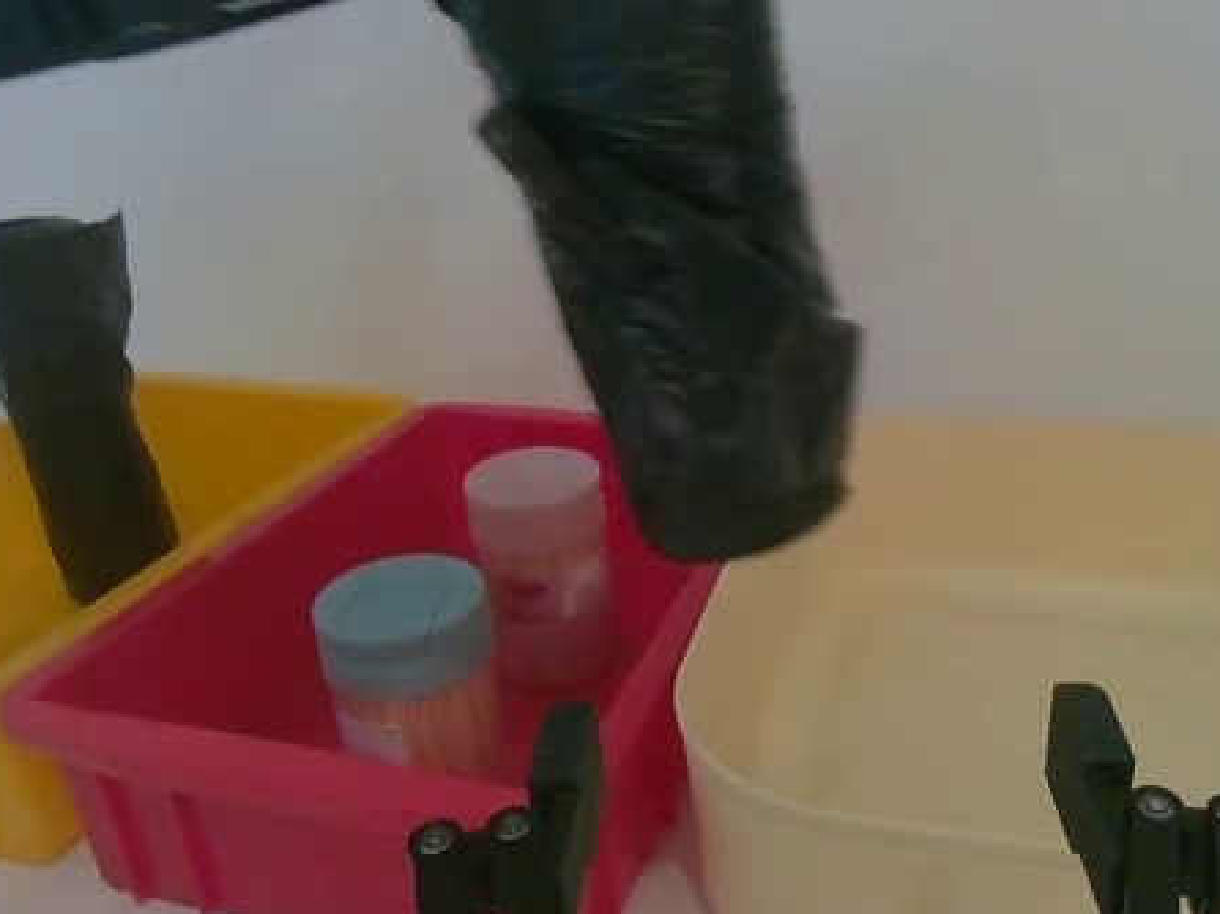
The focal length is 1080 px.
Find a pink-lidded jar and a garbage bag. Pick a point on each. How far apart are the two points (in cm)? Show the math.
Pink-lidded jar: pixel (534, 496), depth ≈ 38.5 cm
Garbage bag: pixel (42, 283), depth ≈ 40.7 cm
Gap across the image ≈ 21.0 cm
Depth gap = 40.7 − 38.5 = 2.2 cm
Distance = √(gap across the image² + depth gap²) = √(21.0² + 2.2²) = 21.1 cm
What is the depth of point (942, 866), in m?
0.237
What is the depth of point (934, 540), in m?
0.483
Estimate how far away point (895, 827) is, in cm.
23.7
